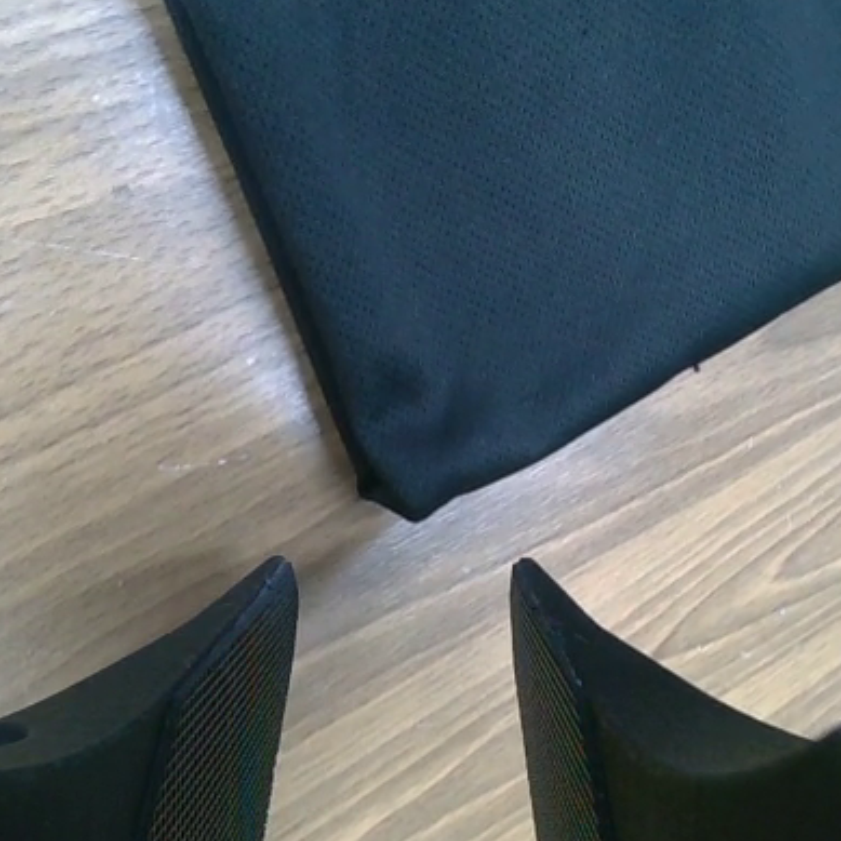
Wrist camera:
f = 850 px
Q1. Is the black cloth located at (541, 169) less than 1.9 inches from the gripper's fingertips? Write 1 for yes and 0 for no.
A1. 0

